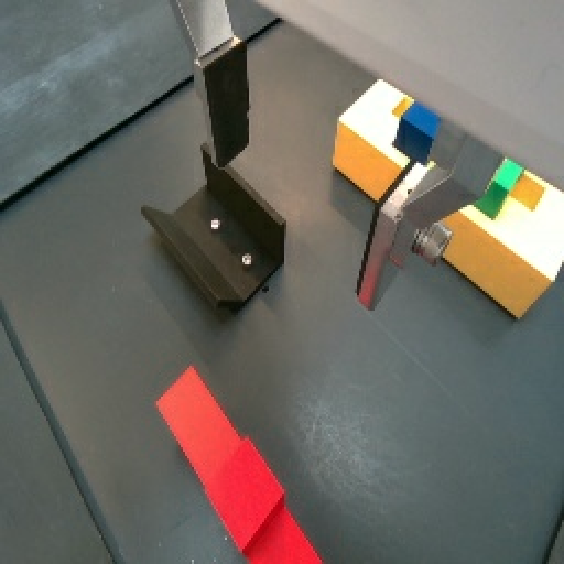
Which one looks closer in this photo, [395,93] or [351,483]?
[351,483]

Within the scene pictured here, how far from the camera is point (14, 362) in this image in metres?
0.301

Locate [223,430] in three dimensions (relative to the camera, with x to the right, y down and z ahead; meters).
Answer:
(-0.034, 0.072, 0.222)

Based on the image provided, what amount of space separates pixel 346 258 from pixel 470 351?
0.133 metres

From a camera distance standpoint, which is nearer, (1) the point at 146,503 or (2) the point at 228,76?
(2) the point at 228,76

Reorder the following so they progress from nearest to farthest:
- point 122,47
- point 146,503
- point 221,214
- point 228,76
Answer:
point 228,76, point 146,503, point 221,214, point 122,47

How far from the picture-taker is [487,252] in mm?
317

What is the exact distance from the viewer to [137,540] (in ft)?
0.840

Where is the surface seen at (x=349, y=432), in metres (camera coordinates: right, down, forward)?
(0.062, 0.095, 0.288)

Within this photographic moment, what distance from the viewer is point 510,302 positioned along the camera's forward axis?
32.4 cm

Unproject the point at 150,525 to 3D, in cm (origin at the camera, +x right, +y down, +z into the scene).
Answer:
(-9.5, 14.0, 26.0)

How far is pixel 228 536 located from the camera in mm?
257

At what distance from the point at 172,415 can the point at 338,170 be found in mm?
291

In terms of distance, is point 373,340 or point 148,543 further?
point 373,340

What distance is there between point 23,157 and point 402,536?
0.486m

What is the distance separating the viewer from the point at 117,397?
30.1 centimetres

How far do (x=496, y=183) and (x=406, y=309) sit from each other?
0.372 feet

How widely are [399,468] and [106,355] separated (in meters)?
0.268

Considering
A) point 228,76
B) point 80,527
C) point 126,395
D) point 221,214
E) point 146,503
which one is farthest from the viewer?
point 221,214

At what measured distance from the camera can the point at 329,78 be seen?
0.495m

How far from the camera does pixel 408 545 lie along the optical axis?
10.00 inches

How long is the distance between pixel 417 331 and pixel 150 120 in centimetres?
38.4

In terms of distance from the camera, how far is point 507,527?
258 millimetres
